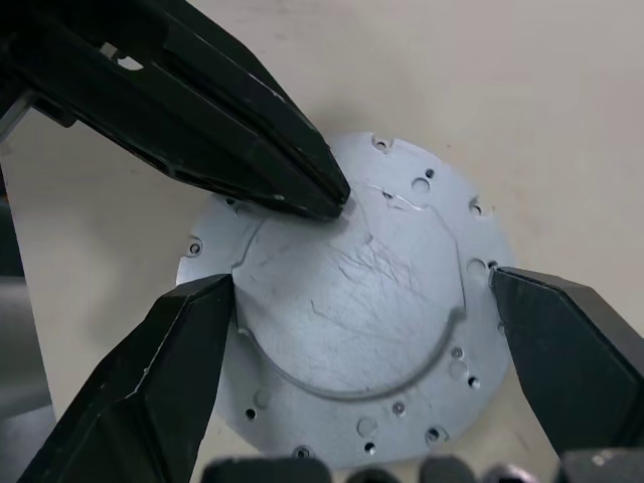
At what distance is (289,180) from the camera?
0.091m

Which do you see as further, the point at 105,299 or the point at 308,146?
the point at 105,299

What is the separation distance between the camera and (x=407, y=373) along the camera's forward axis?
9.4 cm

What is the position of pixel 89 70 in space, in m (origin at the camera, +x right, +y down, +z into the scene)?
(-0.044, -0.033, 0.076)

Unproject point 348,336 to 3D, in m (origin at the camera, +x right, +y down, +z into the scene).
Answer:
(0.008, 0.023, 0.096)

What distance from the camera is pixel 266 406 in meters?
0.095

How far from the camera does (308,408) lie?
94 mm

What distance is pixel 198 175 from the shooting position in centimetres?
8.4

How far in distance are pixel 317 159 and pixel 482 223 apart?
4.6 centimetres

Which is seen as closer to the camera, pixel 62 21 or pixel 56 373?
pixel 62 21

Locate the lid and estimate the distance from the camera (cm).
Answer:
[352,303], 9.7 cm

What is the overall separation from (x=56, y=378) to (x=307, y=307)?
3.35 inches

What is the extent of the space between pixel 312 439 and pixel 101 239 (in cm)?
9.0

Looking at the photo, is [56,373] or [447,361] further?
[56,373]

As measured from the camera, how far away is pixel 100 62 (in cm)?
7.6

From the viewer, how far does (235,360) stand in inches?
3.79

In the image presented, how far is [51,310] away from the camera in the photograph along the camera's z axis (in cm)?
12.5

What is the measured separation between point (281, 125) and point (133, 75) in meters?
0.031
